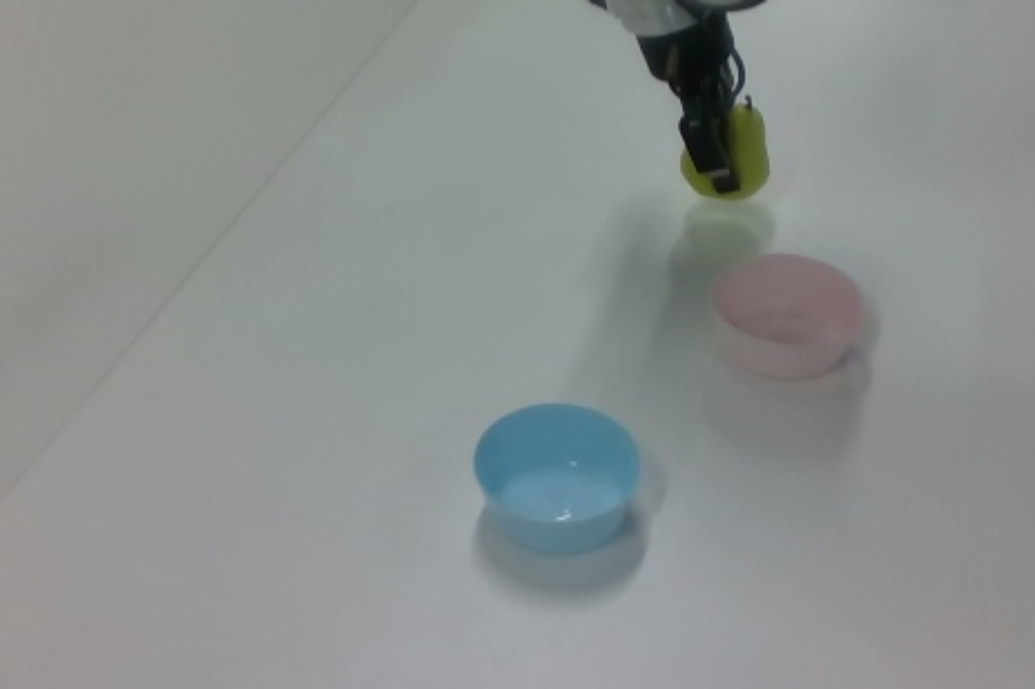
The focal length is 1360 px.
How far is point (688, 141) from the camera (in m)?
1.13
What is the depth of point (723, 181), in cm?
117.8
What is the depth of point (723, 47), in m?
1.12
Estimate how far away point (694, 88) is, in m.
1.13
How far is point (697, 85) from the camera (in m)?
1.12
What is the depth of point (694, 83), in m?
1.12
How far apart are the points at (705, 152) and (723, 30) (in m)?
0.10
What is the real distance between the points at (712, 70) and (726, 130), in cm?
6.1
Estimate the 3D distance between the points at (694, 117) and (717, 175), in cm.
7.5
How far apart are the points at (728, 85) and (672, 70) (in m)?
0.09
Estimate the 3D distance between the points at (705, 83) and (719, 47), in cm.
3.4
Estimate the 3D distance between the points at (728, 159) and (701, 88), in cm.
7.2
